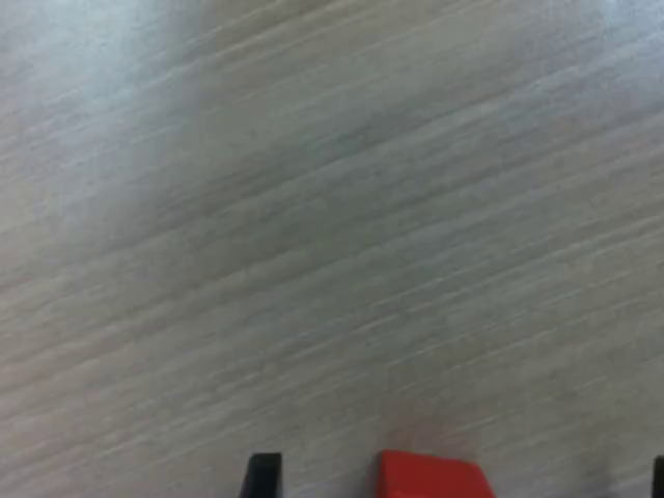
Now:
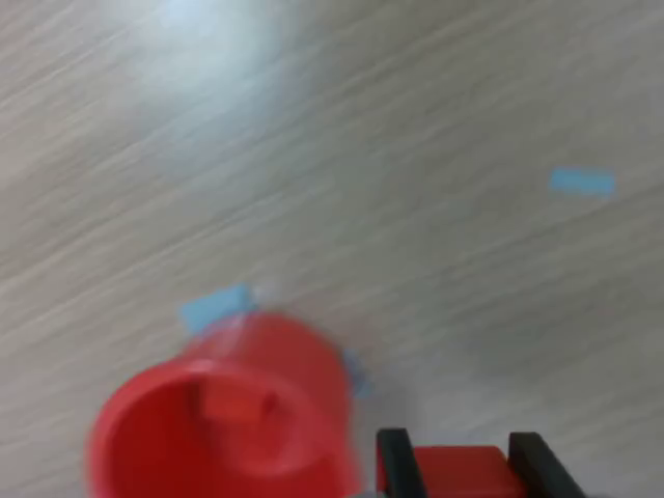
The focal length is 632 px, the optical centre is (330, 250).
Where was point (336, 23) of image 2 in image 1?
[81, 256]
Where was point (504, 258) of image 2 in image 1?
out of view
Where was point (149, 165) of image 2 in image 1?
out of view
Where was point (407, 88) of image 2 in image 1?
[180, 355]
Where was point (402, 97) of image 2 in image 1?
[172, 366]
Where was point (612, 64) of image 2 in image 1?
[466, 351]
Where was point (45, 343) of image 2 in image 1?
out of view
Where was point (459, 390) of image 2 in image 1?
out of view
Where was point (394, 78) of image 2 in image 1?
[162, 339]
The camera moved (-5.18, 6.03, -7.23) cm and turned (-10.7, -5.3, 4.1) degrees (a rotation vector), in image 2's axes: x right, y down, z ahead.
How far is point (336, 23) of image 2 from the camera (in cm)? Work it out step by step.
Match in image 1: (81, 256)
Lens distortion: small
Corrected for the turn = (81, 256) rotated by (10.7, 5.3, -4.1) degrees = (141, 154)
Parallax in x = 141 - 336 = -195 px
Pixels from centre = 141 - 330 = -189 px
Depth = (focal length * move right - pixels from centre * move ahead) / parallax = (632 * (-5.18) - (-189) * (-7.23)) / (-195) = (-3273.76 - 1366.47) / (-195) = -4640.23 / (-195) = 23.8 cm
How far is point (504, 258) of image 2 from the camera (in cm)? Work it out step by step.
Match in image 1: out of view, so can't triangulate
Depth by eye: about 25.7 cm
